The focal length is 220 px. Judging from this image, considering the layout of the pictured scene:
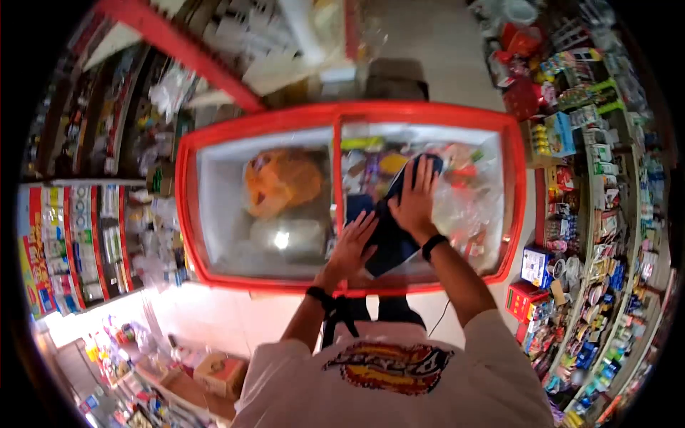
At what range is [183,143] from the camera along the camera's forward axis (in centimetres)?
60.0

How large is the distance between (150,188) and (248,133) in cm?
124.7

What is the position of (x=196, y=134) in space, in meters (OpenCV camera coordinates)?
(-0.596, -0.324, 0.644)

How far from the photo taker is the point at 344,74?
0.78 m

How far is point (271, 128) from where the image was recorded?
770 millimetres

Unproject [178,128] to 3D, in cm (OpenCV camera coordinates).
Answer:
(-135.2, -70.8, 120.1)

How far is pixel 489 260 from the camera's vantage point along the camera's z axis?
712mm

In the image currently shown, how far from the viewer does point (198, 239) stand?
666mm

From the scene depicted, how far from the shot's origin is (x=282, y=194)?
748mm

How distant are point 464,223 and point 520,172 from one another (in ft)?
0.87

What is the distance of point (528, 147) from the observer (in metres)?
1.10

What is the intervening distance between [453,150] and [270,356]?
797 millimetres

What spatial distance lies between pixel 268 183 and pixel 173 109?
43.1cm

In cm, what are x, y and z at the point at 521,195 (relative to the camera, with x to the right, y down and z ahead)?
(55.3, -7.7, 55.3)

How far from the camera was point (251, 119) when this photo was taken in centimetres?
76.1

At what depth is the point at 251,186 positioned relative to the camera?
76.7 centimetres

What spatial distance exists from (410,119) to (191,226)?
2.830 feet
